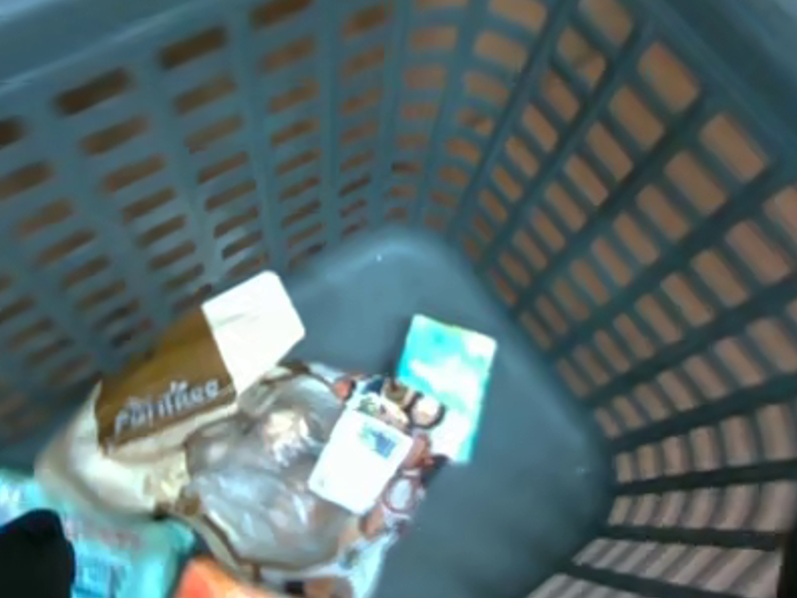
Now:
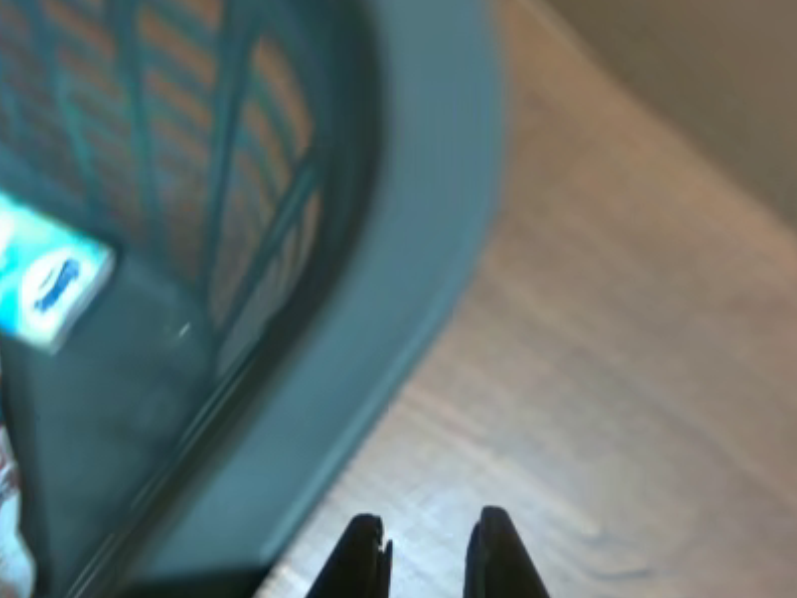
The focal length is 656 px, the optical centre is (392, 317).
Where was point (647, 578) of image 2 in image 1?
out of view
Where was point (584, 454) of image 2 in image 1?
out of view
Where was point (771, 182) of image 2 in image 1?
out of view
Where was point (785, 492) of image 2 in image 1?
out of view
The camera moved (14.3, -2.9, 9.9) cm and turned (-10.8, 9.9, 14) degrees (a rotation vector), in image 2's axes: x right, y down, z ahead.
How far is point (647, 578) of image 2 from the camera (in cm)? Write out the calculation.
Match in image 1: out of view, so can't triangulate
Depth by eye ≈ 37.9 cm
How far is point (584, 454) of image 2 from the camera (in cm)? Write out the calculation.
Match in image 1: out of view, so can't triangulate
Depth by eye ≈ 38.7 cm
